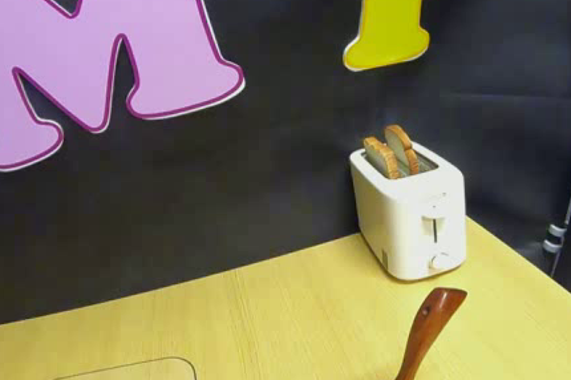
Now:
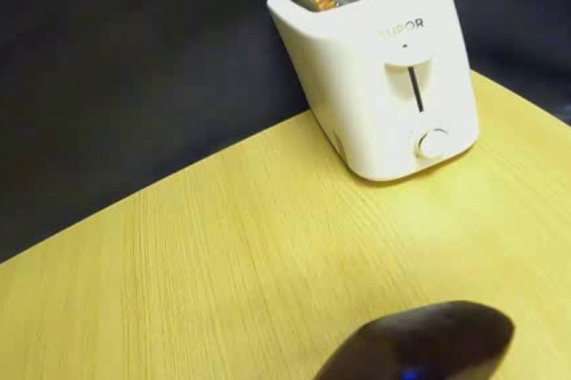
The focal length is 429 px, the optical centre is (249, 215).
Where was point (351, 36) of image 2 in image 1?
[405, 198]
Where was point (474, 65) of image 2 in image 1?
[470, 218]
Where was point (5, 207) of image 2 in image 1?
[137, 260]
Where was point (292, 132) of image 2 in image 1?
[348, 244]
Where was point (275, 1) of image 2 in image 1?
[355, 157]
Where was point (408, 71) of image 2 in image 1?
[432, 220]
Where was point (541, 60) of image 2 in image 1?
[516, 208]
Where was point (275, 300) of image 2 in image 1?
[341, 338]
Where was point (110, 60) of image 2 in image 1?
[252, 179]
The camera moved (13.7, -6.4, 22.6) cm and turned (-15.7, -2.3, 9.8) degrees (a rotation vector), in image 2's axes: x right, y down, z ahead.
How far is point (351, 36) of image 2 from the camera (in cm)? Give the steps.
Same point in image 1: (405, 198)
Lens distortion: too large to triangulate
Estimated depth: about 25.5 cm
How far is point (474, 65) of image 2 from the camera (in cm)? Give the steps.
Same point in image 1: (470, 218)
Lens distortion: too large to triangulate
Estimated depth: about 45.8 cm
